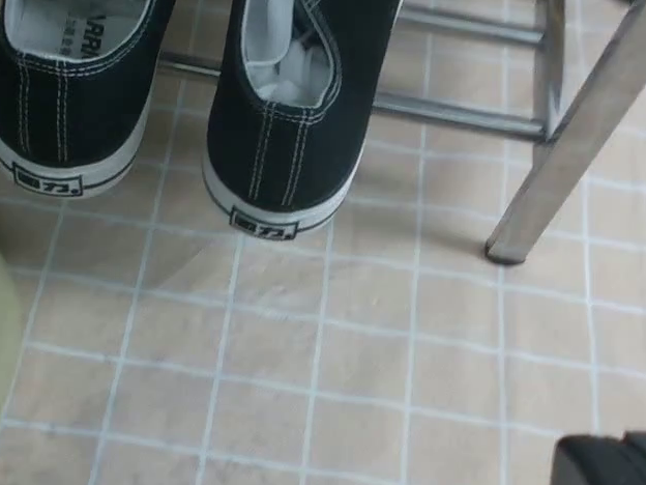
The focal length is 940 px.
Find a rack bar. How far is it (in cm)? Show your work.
Location: (575, 153)
Edges: (601, 57), (644, 87)
Apparent size = √((644 − 601)² + (87 − 57)²) = 52 px
Real size ≈ 2.2 cm
Distance from the camera = focal length × real size ÷ apparent size = 940 × 2.2 ÷ 52 = 39.8 cm
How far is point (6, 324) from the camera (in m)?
0.446
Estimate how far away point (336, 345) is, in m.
0.479
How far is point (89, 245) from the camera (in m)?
0.496
